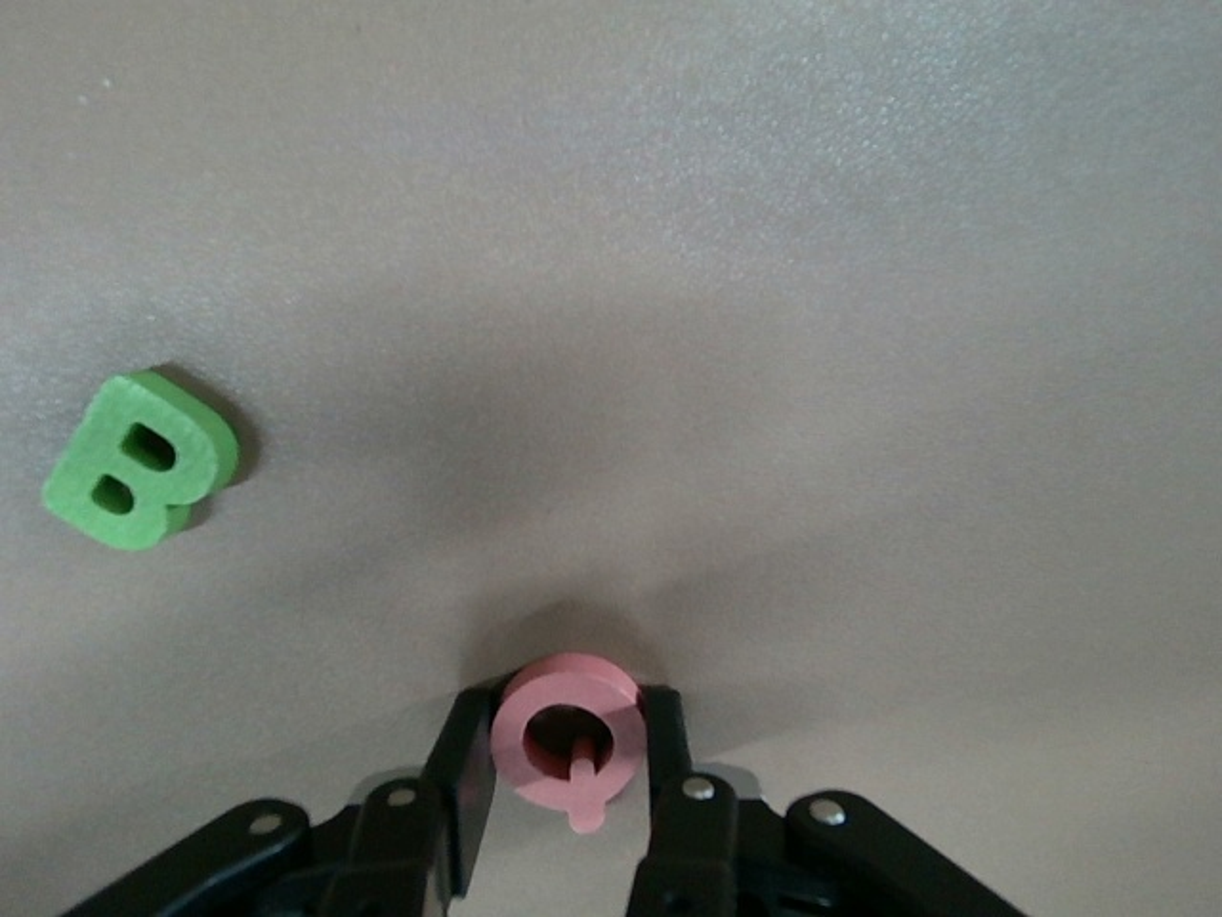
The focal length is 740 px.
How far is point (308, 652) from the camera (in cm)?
15.3
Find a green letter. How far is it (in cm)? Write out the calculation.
Pixel: (149, 449)
Opposite edges: (99, 539), (189, 395)
Size in the image = √((189 - 99)² + (539 - 395)²) = 170 px
Actual size ≈ 3.3 cm
Distance = focal length · actual size / size in the image = 740 · 3.3 / 170 = 14.4 cm
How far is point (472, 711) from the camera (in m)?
0.15
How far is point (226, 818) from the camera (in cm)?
10.9
